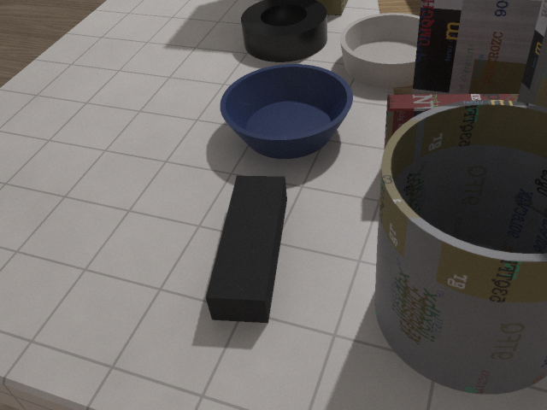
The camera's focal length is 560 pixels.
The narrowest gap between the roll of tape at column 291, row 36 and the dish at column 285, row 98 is 0.040 m.
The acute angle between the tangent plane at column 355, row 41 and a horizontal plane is 81 degrees.
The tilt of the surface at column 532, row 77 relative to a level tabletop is 90 degrees.
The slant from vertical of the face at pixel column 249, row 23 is 89 degrees.
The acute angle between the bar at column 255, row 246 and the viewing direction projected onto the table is 12 degrees.
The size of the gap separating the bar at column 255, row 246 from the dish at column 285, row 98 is 0.021 m.
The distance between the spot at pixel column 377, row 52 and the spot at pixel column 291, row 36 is 0.057 m.
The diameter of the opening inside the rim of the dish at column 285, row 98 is 0.066 m.
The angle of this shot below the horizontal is 44 degrees.
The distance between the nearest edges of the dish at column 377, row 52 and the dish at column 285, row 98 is 0.024 m.
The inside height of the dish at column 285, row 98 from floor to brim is 0.018 m.
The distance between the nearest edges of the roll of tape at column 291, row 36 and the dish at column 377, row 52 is 0.018 m.
